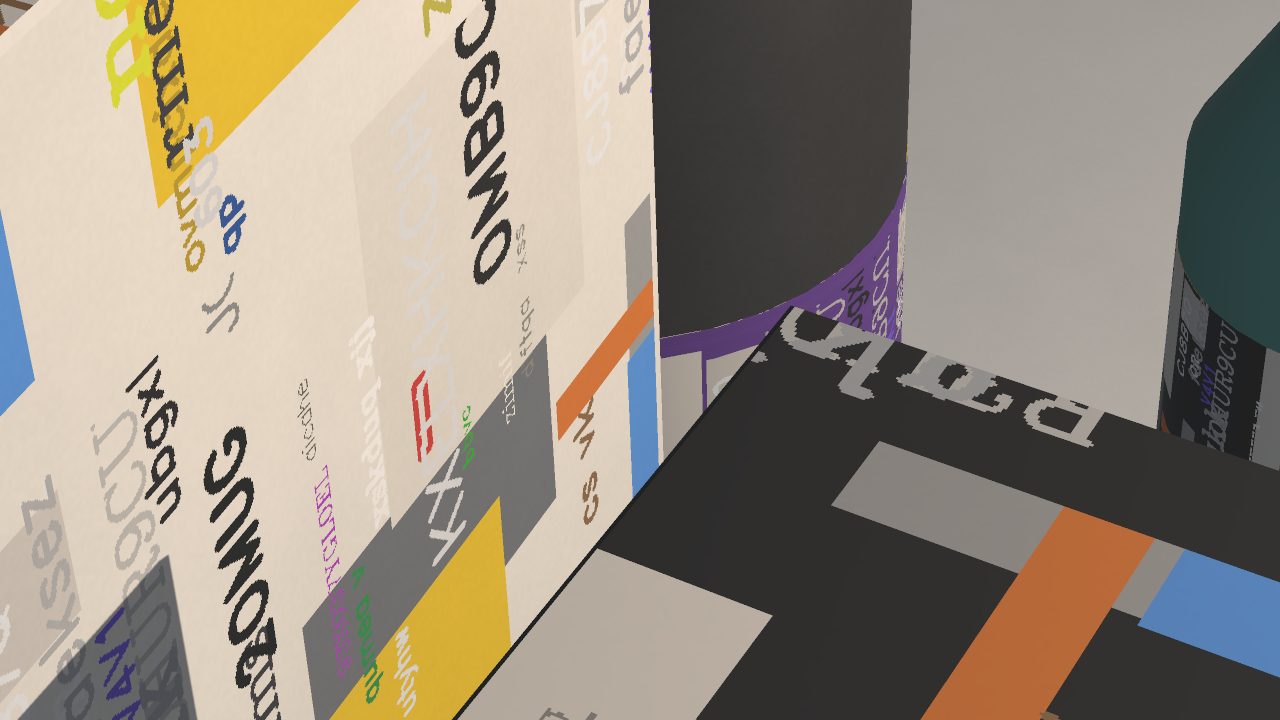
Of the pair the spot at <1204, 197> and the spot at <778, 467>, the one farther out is the spot at <1204, 197>.
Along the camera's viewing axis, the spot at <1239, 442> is 52.8 centimeters out.
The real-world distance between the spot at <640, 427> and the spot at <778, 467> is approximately 12.7 centimeters.
